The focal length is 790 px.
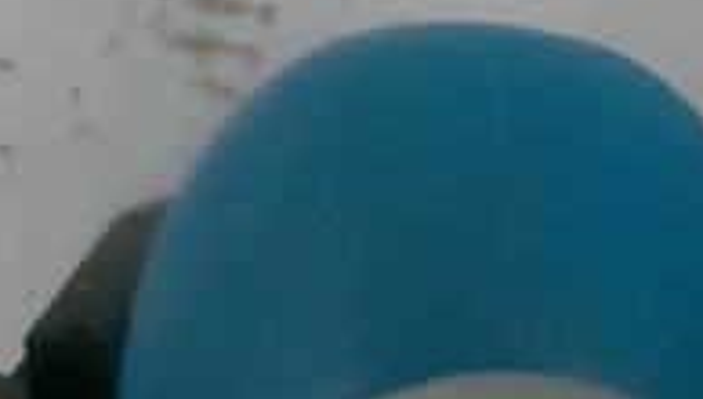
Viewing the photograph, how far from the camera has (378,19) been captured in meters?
0.203

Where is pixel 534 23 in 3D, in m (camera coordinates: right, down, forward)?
(0.047, -0.045, 0.205)

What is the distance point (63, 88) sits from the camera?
205 mm

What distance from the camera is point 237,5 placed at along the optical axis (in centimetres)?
20.3

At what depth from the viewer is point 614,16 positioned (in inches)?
8.06

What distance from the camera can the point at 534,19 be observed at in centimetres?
20.4

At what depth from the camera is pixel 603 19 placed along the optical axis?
8.06 inches

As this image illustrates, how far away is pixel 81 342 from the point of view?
0.078 meters

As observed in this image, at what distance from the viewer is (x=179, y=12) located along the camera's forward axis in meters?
0.203

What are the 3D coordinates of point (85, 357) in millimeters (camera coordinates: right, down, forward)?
(-26, 16, 77)

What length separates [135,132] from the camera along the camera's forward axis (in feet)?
0.680
